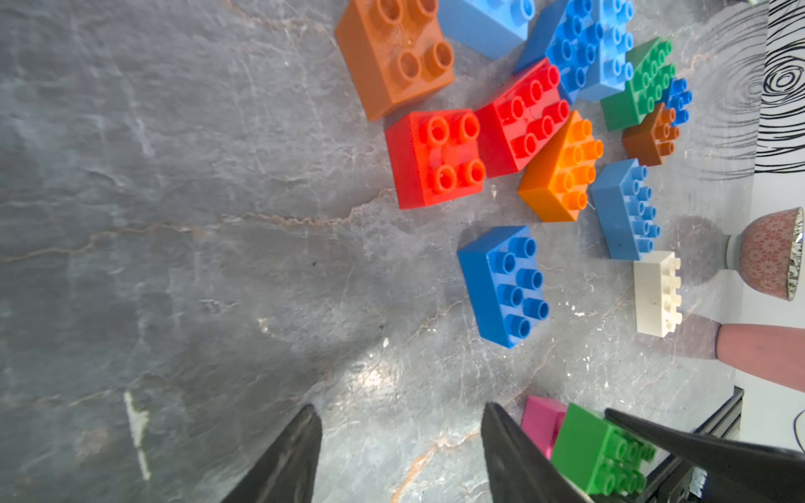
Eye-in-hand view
1. If the robot turns its camera a little to the right, does the green brick at (599, 455) move toward the middle of the view?
yes
2. Suppose a toy car drives from the green brick at (599, 455) straight to the photo's left side. Does it have to cross the middle of the photo?
yes
